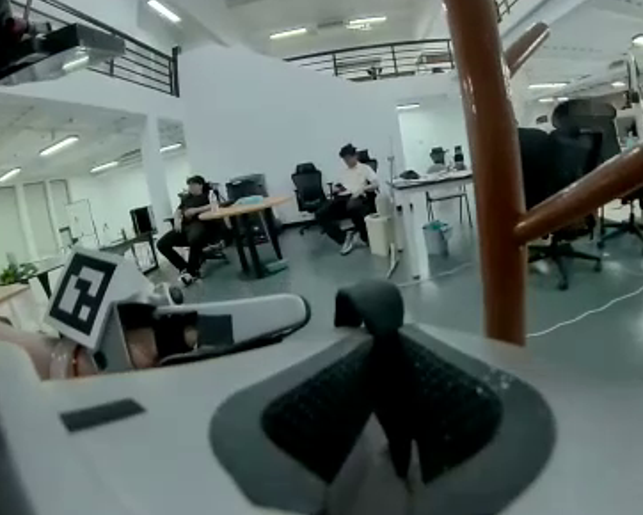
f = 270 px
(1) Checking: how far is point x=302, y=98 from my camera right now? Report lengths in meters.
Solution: It's about 4.332 m away.
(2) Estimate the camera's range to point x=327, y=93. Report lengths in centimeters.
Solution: It's roughly 427.0 cm from the lens.
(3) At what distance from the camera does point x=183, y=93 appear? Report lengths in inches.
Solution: Maybe 180.1 in.
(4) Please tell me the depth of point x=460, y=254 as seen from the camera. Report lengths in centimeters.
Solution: Close to 240.3 cm.
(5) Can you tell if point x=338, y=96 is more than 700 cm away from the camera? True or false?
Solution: False
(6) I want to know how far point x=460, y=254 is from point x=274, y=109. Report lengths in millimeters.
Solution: That's roughly 4031 mm.
